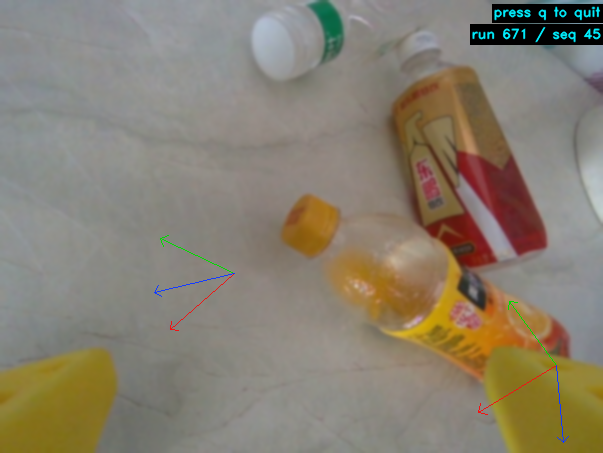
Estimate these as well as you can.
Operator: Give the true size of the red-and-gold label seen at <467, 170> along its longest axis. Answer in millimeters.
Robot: Maybe 133mm.
